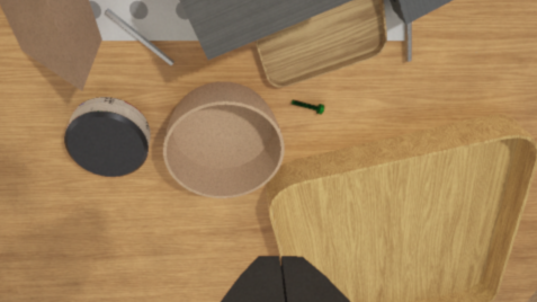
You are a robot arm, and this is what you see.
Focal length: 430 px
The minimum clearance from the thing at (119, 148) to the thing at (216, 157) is 1.8 cm.
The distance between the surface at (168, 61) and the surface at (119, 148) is 10.3 cm.
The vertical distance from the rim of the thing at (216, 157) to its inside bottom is 4.3 cm.
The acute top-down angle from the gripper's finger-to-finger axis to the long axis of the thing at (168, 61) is 45 deg.
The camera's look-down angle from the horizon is 52 deg.
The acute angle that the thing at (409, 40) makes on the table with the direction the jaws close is 75 deg.
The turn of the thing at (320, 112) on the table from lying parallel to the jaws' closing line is 18 deg.
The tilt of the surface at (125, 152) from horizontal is 0 deg.
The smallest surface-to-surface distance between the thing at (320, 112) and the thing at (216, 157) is 2.2 cm.
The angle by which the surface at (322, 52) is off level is 0 deg.
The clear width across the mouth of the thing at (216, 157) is 11.8 cm.
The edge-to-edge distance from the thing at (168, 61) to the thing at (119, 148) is 6.2 cm.
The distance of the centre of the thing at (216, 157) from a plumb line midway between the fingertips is 17.6 cm.
